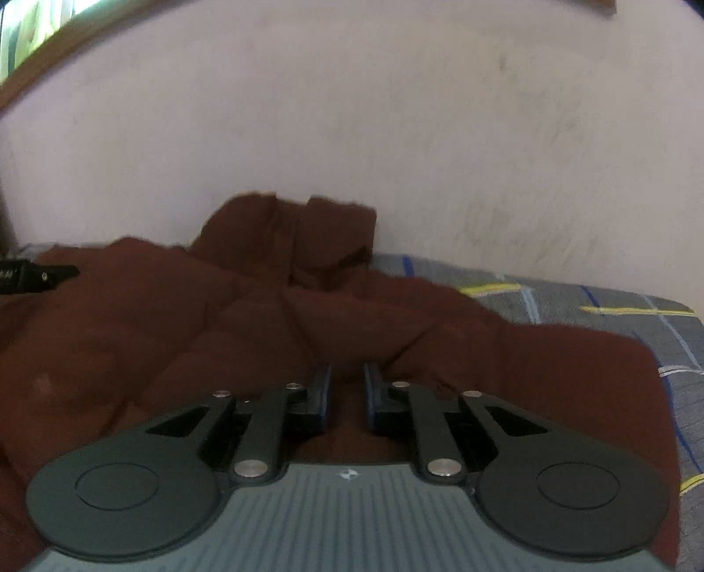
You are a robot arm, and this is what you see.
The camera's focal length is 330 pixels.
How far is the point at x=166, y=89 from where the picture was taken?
Around 280 millimeters.
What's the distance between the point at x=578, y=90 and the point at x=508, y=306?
Around 271 millimeters.
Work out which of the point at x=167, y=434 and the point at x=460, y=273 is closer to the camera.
The point at x=167, y=434.
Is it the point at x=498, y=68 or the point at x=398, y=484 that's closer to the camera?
The point at x=398, y=484.
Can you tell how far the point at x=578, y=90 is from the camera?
Around 248 millimeters.
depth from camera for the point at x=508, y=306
Around 278 millimeters.
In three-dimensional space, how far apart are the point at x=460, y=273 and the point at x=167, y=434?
Around 310 millimeters.
